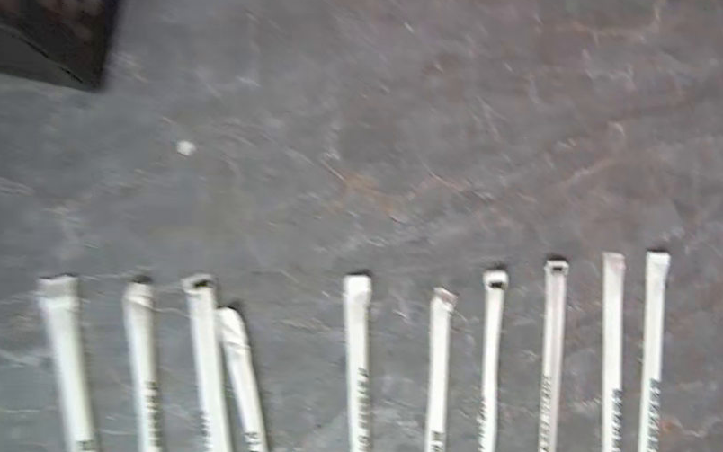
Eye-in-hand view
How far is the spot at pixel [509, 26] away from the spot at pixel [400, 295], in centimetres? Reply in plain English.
As the crow flies, the spot at pixel [509, 26] to the spot at pixel [400, 295] is 18.5 cm.
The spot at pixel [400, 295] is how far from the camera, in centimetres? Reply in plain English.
The camera depth at the spot at pixel [400, 295] is 39.0 cm.
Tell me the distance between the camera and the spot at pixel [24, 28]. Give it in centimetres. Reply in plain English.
The distance from the camera to the spot at pixel [24, 28] comes out to 31.8 cm.
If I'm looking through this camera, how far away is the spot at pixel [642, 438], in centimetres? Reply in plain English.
The spot at pixel [642, 438] sits 37.7 cm from the camera.
